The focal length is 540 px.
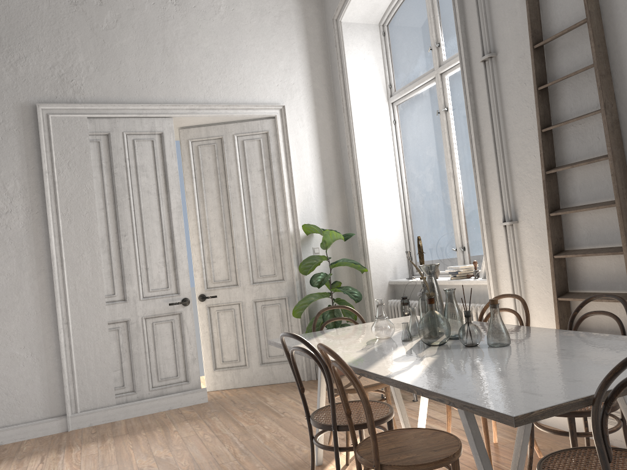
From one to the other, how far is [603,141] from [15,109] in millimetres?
4680

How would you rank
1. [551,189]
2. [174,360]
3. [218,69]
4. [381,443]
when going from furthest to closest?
1. [218,69]
2. [174,360]
3. [551,189]
4. [381,443]

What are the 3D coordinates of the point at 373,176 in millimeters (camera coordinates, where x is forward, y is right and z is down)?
(5763, 634, -670)

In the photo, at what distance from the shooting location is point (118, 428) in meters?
4.68

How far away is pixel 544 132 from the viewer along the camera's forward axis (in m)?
3.31

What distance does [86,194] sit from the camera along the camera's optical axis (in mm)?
5008

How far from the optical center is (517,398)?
1633mm

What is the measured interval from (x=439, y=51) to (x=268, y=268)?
2.73 meters

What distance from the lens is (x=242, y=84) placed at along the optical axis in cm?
567

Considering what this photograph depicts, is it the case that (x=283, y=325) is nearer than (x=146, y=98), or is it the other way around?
(x=146, y=98)

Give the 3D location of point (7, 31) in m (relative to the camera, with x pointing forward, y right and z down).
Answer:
(4.86, -2.74, -1.87)

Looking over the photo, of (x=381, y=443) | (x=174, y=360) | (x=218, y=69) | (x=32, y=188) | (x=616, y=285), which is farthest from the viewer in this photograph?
(x=218, y=69)

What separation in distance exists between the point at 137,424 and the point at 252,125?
3.15 meters

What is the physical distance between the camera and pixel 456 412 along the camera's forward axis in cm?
407

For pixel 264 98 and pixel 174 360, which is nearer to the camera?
pixel 174 360

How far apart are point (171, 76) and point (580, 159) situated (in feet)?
12.7

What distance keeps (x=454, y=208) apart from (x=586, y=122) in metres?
1.96

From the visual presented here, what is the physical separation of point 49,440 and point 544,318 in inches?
158

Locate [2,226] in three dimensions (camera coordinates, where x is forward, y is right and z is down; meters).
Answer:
(4.73, -2.71, -0.11)

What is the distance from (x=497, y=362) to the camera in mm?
2133

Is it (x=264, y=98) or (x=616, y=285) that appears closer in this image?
(x=616, y=285)

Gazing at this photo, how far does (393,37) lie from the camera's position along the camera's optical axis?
5.78 meters

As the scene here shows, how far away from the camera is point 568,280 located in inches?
131
